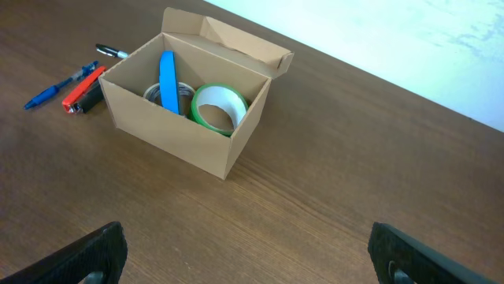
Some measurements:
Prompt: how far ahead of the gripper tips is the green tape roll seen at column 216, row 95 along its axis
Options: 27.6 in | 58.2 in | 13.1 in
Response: 13.1 in

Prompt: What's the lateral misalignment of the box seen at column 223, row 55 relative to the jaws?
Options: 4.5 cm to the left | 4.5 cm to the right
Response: 4.5 cm to the left

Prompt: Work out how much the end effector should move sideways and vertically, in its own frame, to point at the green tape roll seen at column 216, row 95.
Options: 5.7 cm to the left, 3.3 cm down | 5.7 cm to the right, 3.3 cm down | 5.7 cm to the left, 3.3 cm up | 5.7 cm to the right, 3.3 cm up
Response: 5.7 cm to the left, 3.3 cm down

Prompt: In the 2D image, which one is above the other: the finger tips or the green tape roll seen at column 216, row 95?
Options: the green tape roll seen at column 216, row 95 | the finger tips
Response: the green tape roll seen at column 216, row 95

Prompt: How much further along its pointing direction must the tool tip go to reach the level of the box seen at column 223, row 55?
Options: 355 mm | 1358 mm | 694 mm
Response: 355 mm

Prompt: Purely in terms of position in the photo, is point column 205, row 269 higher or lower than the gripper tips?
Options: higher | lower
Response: lower

